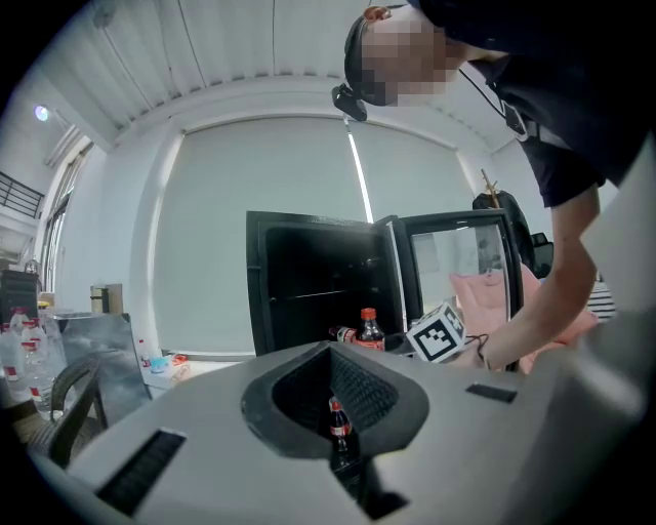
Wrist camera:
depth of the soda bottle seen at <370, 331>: 29 cm
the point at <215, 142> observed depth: 112 cm
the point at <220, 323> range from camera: 94 cm
